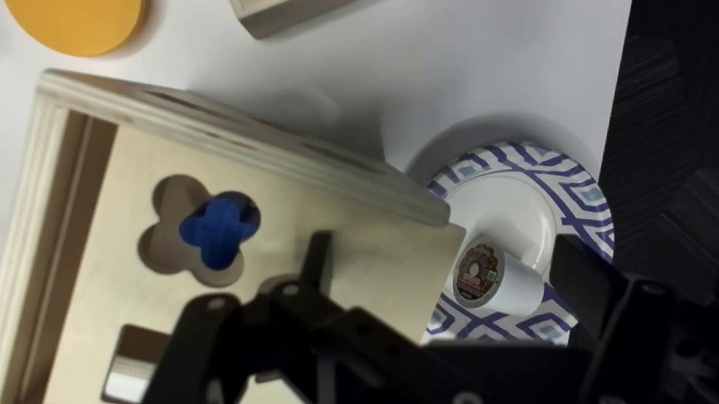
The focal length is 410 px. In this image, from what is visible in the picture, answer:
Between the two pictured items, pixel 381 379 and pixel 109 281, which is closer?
pixel 381 379

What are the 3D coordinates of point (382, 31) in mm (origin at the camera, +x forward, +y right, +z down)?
(266, 13, -111)

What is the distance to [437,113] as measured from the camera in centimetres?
28.3

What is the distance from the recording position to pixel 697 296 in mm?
1369

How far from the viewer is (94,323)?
151mm

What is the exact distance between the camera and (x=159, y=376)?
0.084 meters

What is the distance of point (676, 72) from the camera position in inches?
47.21

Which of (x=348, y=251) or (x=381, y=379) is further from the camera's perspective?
(x=348, y=251)

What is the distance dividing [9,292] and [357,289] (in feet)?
0.378

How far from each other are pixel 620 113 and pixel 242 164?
135.7 centimetres

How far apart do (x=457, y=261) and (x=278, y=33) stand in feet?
0.670

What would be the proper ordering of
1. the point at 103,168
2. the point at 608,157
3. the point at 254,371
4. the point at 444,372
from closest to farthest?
the point at 444,372 → the point at 254,371 → the point at 103,168 → the point at 608,157

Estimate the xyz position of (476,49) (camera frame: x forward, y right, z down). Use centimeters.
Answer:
(27.7, 7.6, -10.4)

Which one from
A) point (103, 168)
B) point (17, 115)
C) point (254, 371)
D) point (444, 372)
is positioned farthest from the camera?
point (17, 115)

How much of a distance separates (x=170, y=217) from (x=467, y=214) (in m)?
0.209

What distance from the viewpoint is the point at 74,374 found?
0.154 metres

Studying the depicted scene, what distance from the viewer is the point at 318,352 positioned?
0.095 meters

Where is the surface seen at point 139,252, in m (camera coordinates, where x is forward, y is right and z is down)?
(0.147, -0.080, 0.017)

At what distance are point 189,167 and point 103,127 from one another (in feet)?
0.099

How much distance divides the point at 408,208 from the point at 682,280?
5.257 feet

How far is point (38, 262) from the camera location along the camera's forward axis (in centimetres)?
13.3

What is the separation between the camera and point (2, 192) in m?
0.256
